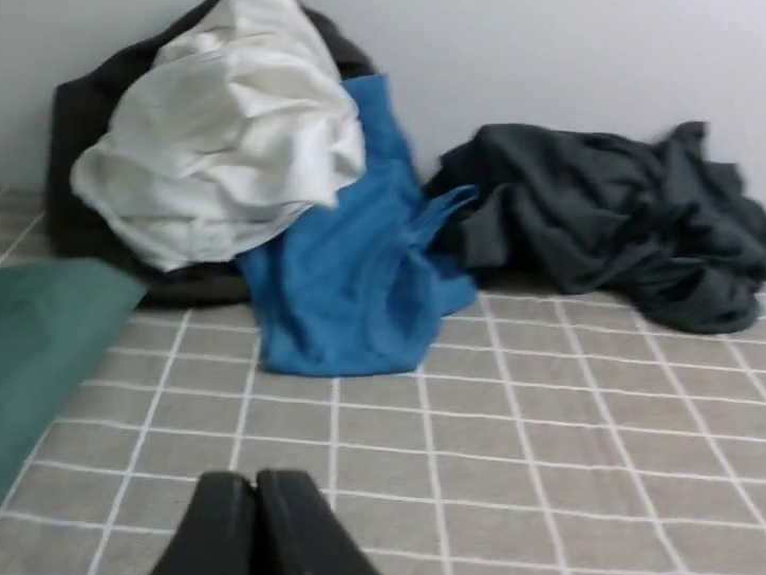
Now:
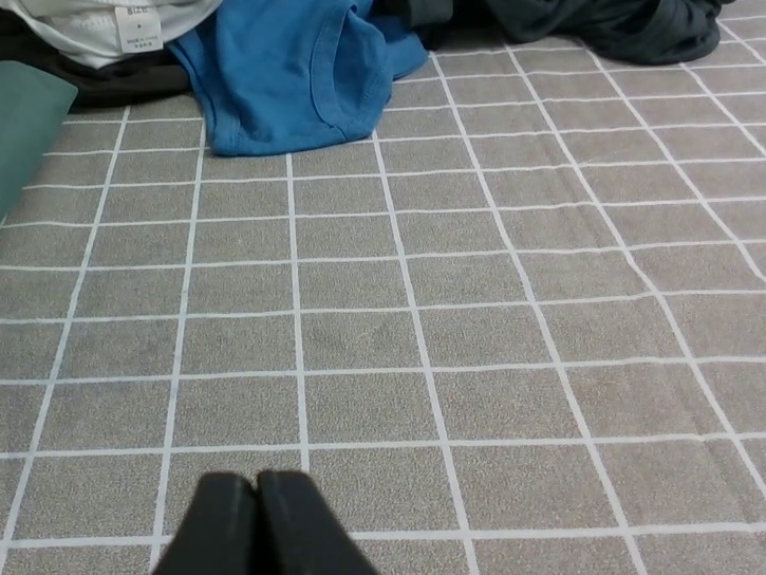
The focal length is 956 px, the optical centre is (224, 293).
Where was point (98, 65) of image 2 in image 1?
[168, 268]
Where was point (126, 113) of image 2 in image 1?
[187, 316]
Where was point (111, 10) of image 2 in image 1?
[189, 220]
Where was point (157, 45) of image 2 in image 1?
[226, 257]
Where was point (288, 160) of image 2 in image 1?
[336, 384]
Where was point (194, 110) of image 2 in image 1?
[251, 321]
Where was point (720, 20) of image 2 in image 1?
[761, 295]
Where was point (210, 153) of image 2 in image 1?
[262, 368]
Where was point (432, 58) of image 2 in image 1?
[481, 298]
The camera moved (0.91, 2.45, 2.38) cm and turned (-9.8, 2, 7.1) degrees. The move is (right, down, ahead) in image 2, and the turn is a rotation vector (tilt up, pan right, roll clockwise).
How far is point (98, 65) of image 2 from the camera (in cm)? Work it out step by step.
In image 1: (168, 268)
Lens distortion: small
With the camera's turn undone = (168, 268) rotated by (9.8, -2, -7.1) degrees = (120, 112)
Disparity in y = 112 - 65 = 47 px
Pixels from centre = 112 - 293 = -181 px
Depth = (focal length * move down - pixels from centre * move ahead) / disparity = (956 * 2.45 - (-181) * 2.38) / 47 = (2342.2 - (-430.78)) / 47 = 2772.98 / 47 = 59.0 cm
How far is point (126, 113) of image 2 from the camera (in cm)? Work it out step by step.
In image 1: (187, 316)
Lens distortion: small
With the camera's turn undone = (187, 316) rotated by (9.8, -2, -7.1) degrees = (146, 158)
Disparity in y = 158 - 113 = 45 px
Pixels from centre = 158 - 293 = -135 px
Depth = (focal length * move down - pixels from centre * move ahead) / disparity = (956 * 2.45 - (-135) * 2.38) / 45 = (2342.2 - (-321.3)) / 45 = 2663.5 / 45 = 59.2 cm
